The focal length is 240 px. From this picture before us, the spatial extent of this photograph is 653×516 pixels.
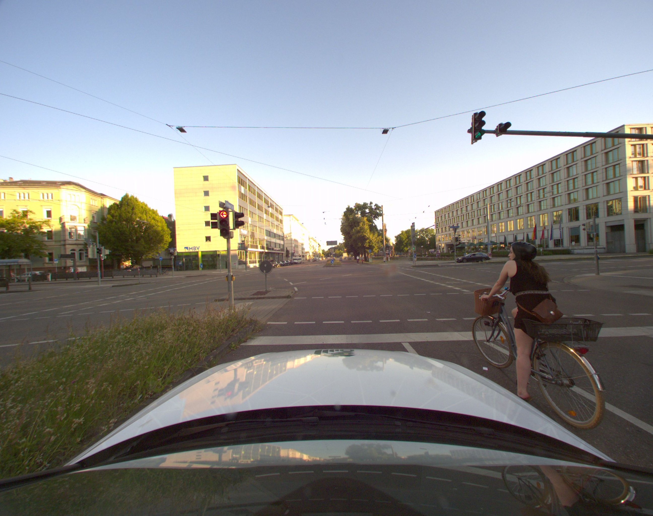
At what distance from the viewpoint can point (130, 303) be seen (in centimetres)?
1091

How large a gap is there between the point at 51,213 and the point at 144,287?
48587mm

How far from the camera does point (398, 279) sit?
15.9m

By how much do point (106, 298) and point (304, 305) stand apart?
41.4 feet

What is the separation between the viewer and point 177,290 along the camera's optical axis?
15.1 metres

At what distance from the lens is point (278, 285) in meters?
15.0

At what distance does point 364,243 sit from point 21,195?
6633 cm

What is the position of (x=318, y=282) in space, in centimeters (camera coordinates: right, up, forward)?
(-80, -162, 1544)

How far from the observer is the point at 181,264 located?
48952 millimetres

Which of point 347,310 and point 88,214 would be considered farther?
point 88,214

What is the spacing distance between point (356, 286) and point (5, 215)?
215ft

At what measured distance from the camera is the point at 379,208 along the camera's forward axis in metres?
66.0

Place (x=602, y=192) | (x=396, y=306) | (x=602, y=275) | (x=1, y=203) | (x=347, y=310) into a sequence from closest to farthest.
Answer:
(x=347, y=310)
(x=396, y=306)
(x=602, y=275)
(x=1, y=203)
(x=602, y=192)

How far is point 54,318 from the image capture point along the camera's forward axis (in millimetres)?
8553

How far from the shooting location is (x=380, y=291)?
11.0 meters

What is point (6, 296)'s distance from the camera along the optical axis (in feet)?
54.9

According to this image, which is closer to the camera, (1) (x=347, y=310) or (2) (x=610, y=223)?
(1) (x=347, y=310)

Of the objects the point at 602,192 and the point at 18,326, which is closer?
the point at 18,326

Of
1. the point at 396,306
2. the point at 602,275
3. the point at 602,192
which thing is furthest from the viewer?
the point at 602,192

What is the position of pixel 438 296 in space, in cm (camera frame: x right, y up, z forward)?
(410, -150, 934)

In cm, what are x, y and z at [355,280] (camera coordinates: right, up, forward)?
(160, -156, 1595)

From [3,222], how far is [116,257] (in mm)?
14161

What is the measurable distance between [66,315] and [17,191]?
5758 cm
